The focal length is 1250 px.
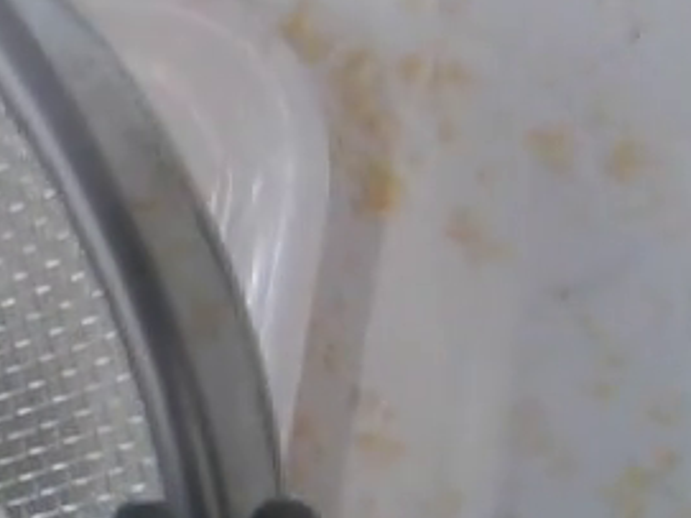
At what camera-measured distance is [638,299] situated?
187mm

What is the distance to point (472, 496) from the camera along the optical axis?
190 millimetres

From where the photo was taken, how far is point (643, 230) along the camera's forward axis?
0.187 m

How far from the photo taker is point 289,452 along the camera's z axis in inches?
7.56

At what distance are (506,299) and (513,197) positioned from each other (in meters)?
0.015

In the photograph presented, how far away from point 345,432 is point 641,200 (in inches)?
2.14

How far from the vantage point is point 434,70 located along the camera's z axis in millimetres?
189

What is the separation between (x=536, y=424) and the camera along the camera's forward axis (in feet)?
0.618

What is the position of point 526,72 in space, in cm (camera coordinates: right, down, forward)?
(2.6, -2.7, 18.8)

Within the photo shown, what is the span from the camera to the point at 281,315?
0.192m

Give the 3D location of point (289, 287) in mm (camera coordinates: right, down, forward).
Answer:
(-9, 4, 192)

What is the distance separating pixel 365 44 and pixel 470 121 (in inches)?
0.76

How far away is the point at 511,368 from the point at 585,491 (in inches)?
0.80

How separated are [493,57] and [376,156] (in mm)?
22

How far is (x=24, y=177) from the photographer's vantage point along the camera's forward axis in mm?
136

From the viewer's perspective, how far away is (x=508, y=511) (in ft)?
0.620

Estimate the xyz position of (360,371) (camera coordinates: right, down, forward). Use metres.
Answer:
(0.002, 0.017, 0.191)
